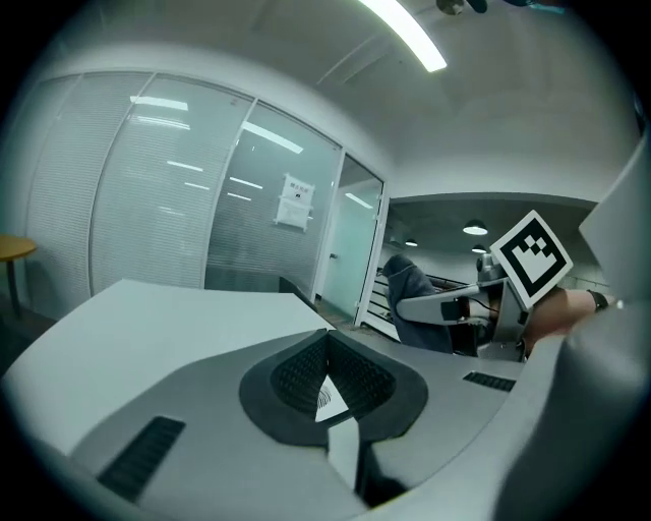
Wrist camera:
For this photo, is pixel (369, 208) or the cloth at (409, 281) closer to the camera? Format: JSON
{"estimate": "cloth at (409, 281)"}
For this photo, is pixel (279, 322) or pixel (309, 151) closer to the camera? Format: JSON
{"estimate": "pixel (279, 322)"}
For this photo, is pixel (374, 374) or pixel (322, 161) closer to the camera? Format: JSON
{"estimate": "pixel (374, 374)"}
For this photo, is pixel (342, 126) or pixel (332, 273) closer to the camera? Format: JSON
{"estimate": "pixel (342, 126)"}
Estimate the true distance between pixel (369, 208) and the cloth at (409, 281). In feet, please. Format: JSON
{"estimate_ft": 8.5}
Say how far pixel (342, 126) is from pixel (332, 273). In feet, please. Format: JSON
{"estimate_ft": 8.2}
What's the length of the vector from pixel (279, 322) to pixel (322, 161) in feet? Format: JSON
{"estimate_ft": 5.7}
